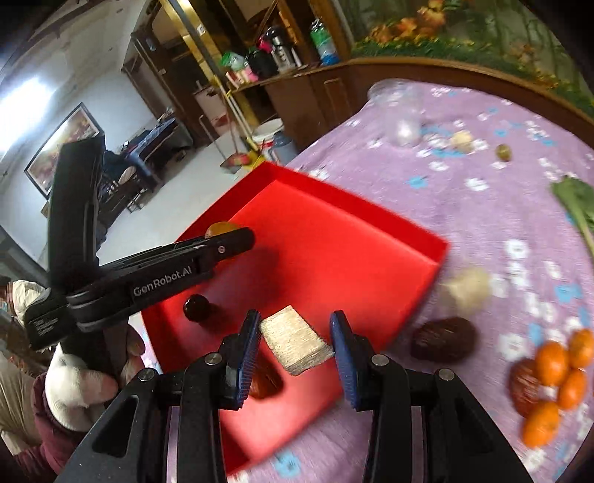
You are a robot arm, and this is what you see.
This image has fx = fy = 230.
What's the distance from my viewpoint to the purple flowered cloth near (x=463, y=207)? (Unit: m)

Maybe 0.182 m.

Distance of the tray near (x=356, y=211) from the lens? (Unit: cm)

Around 20.7 cm.

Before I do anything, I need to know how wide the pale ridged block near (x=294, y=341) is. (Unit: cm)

Around 2.3 cm, I'd say.

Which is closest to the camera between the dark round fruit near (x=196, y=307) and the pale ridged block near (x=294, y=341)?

That would be the pale ridged block.

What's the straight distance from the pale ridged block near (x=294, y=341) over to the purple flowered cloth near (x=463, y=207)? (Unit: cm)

About 21.1 cm.

